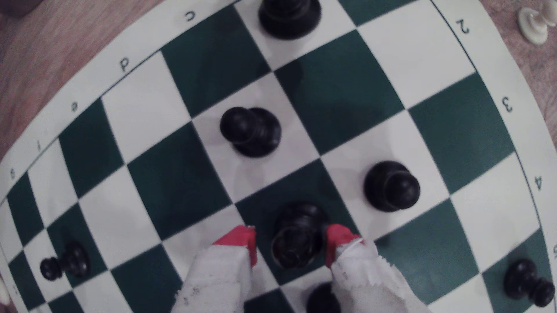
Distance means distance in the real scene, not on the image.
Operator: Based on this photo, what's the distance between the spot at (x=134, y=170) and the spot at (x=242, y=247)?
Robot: 68 millimetres.
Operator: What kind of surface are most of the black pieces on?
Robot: a green and white chessboard
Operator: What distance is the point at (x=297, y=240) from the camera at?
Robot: 112 millimetres.
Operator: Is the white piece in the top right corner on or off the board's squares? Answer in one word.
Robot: off
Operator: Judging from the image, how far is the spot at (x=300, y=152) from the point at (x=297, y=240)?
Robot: 36 millimetres.
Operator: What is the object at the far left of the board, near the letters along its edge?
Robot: a black chess piece
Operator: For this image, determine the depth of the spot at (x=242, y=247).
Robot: 105 millimetres.
